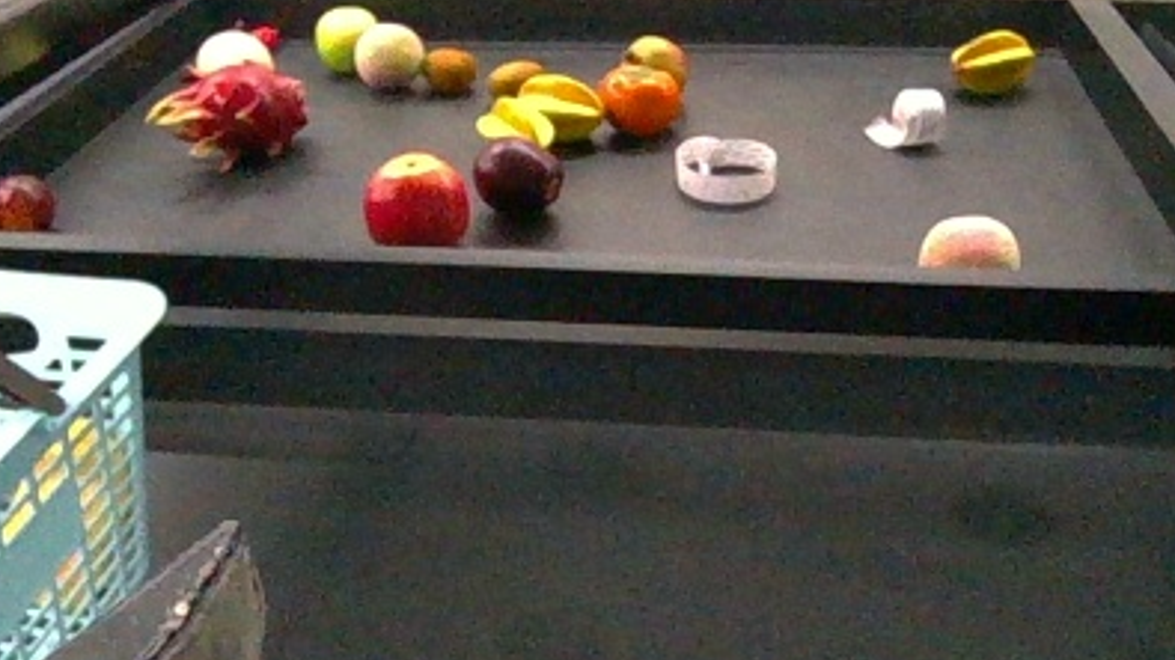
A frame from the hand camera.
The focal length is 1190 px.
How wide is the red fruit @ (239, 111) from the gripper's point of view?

9.2 centimeters.

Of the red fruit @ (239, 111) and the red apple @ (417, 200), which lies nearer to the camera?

The red apple.

